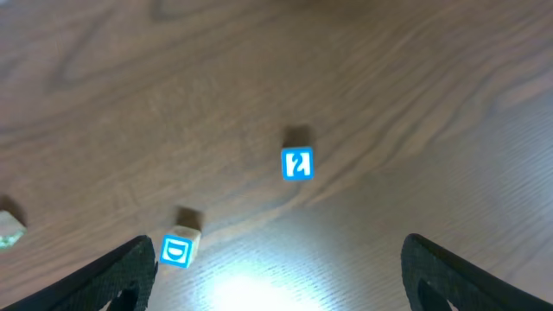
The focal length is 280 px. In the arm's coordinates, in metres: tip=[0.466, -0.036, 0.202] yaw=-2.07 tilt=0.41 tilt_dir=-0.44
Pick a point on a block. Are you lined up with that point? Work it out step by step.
Block: pixel (296, 156)
Where the gripper would land: (279, 183)
Error right in the image ≈ 0.017 m
Error up in the image ≈ 0.030 m
Image right, in the arm's axes = (cos(yaw), sin(yaw)) = (cos(-2.07), sin(-2.07)) = (-0.479, -0.878)
Image up, in the arm's axes = (-sin(yaw), cos(yaw)) = (0.878, -0.479)
Move = error right · image right + error up · image up = 0.017 · (-0.479, -0.878) + 0.030 · (0.878, -0.479) = (0.018, -0.029) m
New position = tip + move = (0.466, -0.036) + (0.018, -0.029) = (0.484, -0.065) m
Distance to move = √(0.018² + (-0.029)²) = 0.034 m
Lined up (within 0.02 m)? 0.034 ≥ 0.02, so no
